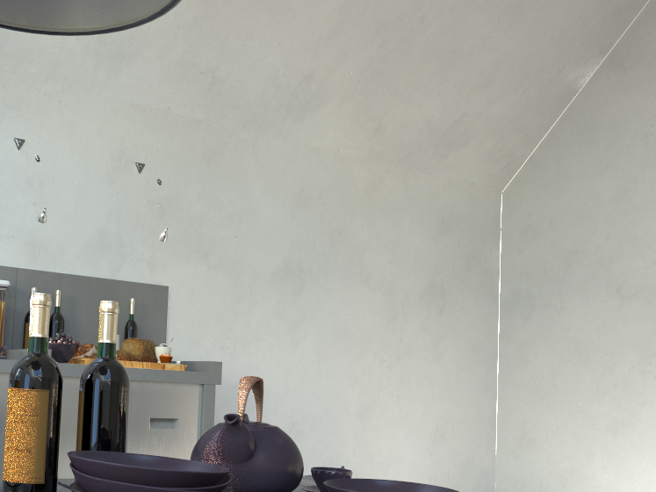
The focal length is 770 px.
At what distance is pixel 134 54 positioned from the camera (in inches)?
143

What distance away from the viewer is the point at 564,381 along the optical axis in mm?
4795

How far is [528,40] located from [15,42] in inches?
109

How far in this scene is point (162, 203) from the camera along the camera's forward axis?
3.82 metres

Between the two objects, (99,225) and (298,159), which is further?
(298,159)

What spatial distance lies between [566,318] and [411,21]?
77.3 inches

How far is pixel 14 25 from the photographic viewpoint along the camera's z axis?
3.74ft

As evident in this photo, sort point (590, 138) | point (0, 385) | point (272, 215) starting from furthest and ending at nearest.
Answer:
point (590, 138) > point (272, 215) > point (0, 385)

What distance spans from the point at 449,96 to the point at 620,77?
3.27 ft

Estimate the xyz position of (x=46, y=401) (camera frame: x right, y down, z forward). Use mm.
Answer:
(-456, 251, 1183)

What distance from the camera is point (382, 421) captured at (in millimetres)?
4523

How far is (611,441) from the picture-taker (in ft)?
14.8

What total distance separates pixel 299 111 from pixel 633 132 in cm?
190

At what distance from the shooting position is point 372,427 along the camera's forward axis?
448cm

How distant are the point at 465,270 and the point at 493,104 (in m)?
1.01

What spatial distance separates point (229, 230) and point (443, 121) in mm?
1506

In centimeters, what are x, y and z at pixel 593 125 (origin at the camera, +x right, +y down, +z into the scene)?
(153, -68, 495)

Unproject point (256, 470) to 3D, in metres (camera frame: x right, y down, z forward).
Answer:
(-0.12, 0.38, 1.29)

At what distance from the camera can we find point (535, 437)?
16.0 ft

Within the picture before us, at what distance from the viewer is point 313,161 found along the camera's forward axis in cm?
445

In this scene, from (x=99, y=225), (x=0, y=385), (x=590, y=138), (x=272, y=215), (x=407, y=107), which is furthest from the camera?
(x=590, y=138)

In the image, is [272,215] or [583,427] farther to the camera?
[583,427]

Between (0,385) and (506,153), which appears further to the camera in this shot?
(506,153)
